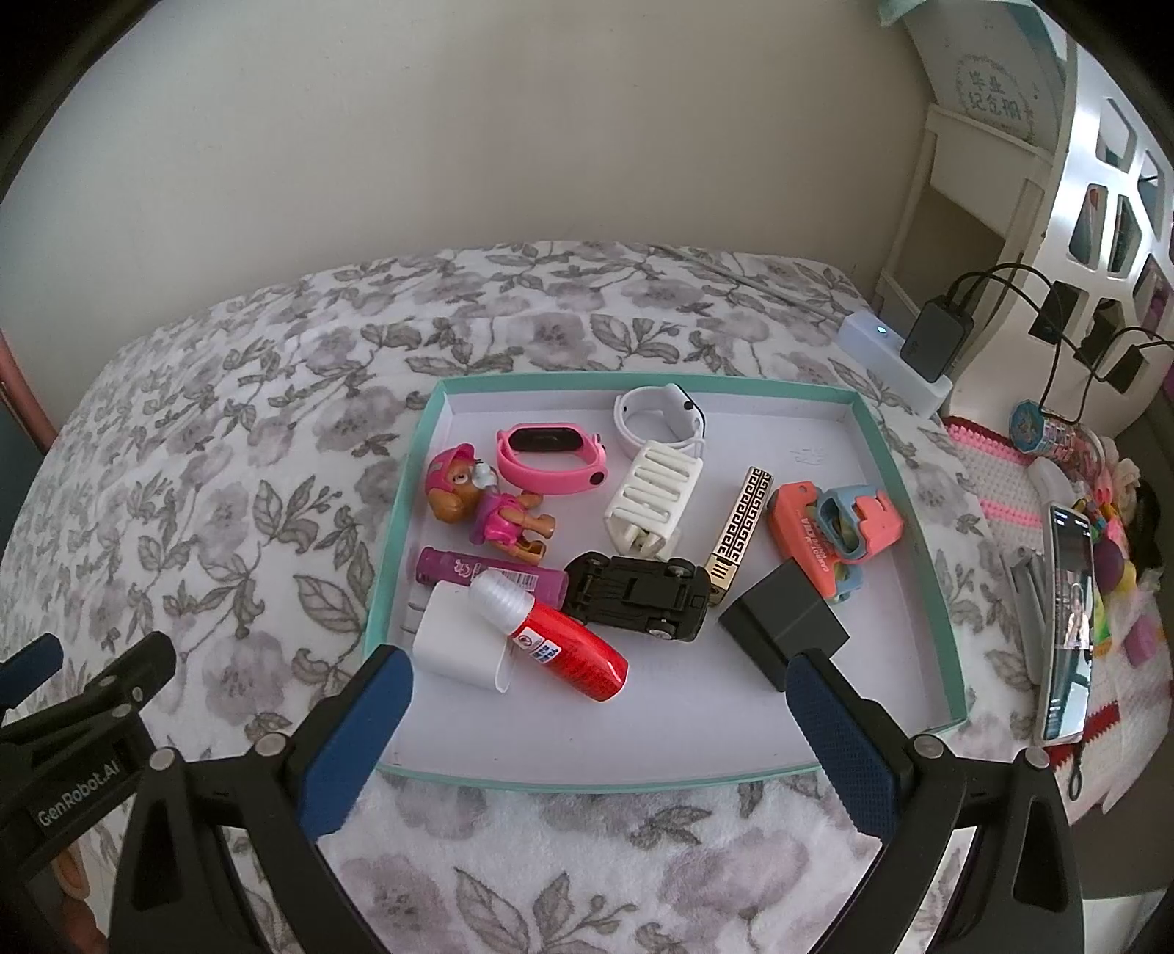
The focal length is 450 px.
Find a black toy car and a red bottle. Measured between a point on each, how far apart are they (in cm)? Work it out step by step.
Black toy car: pixel (654, 597), depth ~ 18.9 cm
Red bottle: pixel (552, 637), depth ~ 17.5 cm
Gap across the image ~ 4.4 cm
Depth gap = 18.9 - 17.5 = 1.4 cm
Distance = sqrt(gap across the image**2 + depth gap**2) = sqrt(4.4**2 + 1.4**2) = 4.6 cm
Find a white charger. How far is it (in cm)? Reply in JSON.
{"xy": [866, 336], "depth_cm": 32.6}
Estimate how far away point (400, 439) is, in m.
0.287
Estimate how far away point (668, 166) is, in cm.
40.4
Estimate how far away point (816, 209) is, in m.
0.425
